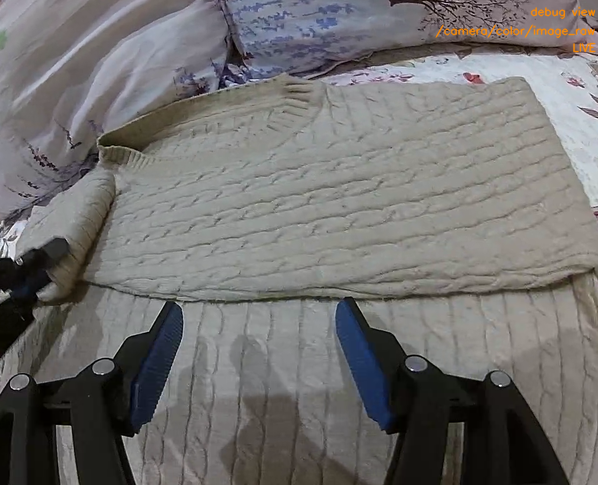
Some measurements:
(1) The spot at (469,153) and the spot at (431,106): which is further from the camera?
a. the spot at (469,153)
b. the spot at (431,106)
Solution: b. the spot at (431,106)
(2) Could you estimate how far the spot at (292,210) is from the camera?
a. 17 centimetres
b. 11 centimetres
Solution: a. 17 centimetres
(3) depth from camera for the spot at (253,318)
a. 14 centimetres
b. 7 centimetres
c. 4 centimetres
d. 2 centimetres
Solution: a. 14 centimetres
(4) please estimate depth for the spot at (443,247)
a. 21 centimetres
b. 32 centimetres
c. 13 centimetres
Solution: c. 13 centimetres
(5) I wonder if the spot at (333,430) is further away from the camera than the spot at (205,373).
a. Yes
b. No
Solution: b. No
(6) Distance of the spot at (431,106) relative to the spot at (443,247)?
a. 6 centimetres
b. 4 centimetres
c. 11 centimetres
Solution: c. 11 centimetres
